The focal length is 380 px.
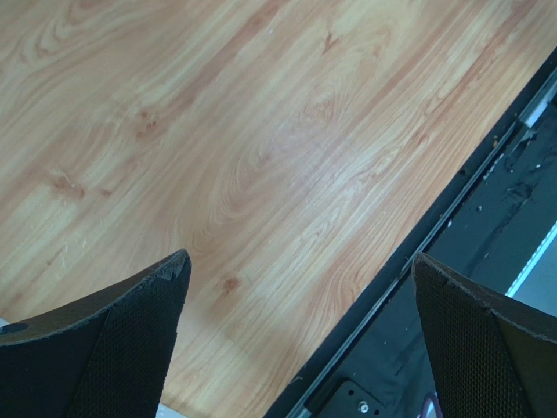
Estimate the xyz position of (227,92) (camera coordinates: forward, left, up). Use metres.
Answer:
(0.365, 0.048, 0.111)

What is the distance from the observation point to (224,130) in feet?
1.201

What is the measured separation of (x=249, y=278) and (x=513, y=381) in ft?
1.030

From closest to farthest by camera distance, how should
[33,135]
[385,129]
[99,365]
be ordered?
[99,365], [33,135], [385,129]

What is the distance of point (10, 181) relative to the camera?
33.1 centimetres

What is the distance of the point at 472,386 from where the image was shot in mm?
91

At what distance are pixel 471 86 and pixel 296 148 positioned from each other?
223 millimetres

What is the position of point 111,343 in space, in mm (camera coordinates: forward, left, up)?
(90, 39, -32)

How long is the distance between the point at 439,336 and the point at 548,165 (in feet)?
1.447

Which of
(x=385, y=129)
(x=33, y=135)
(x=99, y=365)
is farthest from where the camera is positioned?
(x=385, y=129)

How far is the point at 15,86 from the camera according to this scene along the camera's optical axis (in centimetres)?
33.0

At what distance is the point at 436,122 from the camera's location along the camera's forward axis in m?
0.412

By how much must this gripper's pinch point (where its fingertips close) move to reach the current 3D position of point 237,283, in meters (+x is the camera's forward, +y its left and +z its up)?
(0.225, 0.049, -0.053)

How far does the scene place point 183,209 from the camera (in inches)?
14.22

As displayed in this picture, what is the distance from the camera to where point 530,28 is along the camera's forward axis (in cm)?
43.3

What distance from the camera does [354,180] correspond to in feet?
1.294

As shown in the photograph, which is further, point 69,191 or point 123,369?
point 69,191

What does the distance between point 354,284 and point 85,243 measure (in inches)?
10.38

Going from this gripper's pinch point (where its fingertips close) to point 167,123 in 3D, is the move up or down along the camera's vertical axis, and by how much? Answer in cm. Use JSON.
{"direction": "up", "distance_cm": 9.9}

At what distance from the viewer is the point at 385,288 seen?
1.348 ft

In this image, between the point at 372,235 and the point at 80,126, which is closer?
the point at 80,126

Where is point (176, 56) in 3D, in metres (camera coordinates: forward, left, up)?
(0.354, 0.094, 0.141)

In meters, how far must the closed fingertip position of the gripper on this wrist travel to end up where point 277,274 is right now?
0.237

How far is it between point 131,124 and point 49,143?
2.72 inches

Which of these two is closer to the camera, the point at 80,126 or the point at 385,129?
the point at 80,126

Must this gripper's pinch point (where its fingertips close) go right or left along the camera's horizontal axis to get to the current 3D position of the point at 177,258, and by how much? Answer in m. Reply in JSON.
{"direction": "left", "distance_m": 0.045}

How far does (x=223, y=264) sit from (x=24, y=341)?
308 mm
